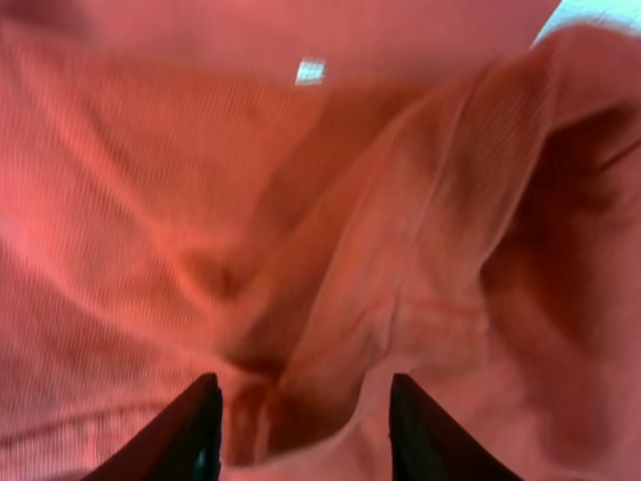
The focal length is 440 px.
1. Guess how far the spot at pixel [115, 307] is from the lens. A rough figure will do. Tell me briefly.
4 inches.
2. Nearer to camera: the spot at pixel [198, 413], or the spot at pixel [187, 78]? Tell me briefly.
The spot at pixel [198, 413], by the look of it.
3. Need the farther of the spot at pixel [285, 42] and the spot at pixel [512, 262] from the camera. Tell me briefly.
The more distant is the spot at pixel [512, 262].
